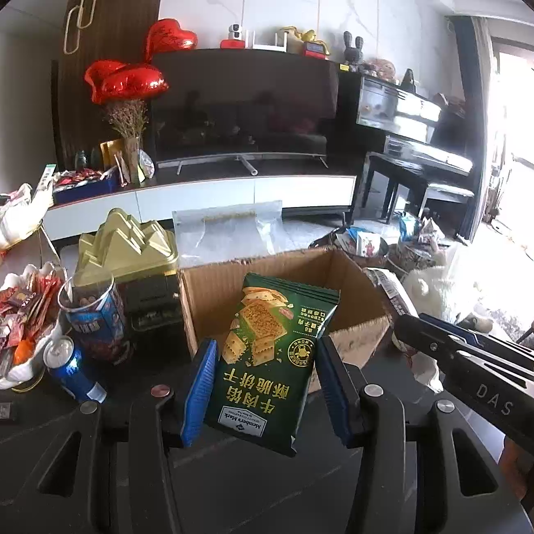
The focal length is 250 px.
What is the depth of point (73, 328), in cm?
27.9
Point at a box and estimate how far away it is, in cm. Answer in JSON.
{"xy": [210, 290], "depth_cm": 34.3}
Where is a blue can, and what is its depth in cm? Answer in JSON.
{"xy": [62, 356], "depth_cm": 23.1}
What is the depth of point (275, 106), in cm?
131.0
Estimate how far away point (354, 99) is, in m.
1.272
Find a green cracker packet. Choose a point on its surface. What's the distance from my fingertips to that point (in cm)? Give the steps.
Where the fingertips would meet: pixel (265, 344), depth ≈ 13.1 cm
Green cracker packet: pixel (263, 371), depth ≈ 10.9 cm
Ahead = object depth - fingertip depth = 10.9 - 13.1 = -2.2 cm
Right of the fingertips ≈ -0.1 cm
Down from the fingertips ≈ 0.7 cm
Total distance = sqrt(ahead^2 + right^2 + down^2) = sqrt((-2.2)^2 + (-0.1)^2 + 0.7^2) = 2.3 cm
